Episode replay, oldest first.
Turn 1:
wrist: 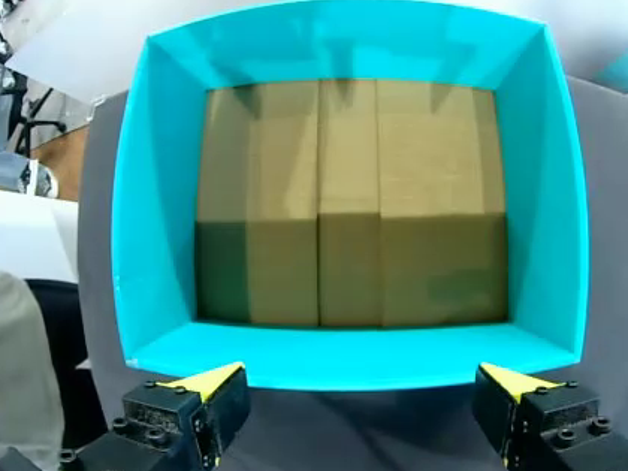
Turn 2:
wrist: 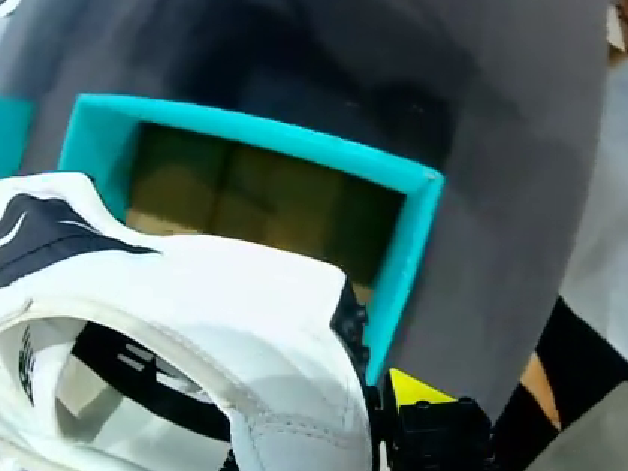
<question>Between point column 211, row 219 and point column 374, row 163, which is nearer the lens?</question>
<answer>point column 374, row 163</answer>
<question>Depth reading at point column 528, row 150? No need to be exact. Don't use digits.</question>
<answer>three hundred seven millimetres</answer>
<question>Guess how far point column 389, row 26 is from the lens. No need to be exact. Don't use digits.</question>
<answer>three hundred twenty-one millimetres</answer>
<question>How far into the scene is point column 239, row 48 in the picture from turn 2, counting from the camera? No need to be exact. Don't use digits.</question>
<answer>three hundred fifty-five millimetres</answer>
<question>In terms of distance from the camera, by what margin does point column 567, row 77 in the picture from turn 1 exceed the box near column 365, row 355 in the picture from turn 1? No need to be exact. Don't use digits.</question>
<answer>sixty millimetres</answer>
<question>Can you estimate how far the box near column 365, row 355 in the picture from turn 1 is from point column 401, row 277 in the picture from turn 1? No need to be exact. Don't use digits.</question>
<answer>one hundred seven millimetres</answer>
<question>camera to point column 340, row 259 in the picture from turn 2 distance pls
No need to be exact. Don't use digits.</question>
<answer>three hundred fifty-three millimetres</answer>
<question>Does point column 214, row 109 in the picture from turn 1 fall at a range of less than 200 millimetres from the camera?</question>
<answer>no</answer>
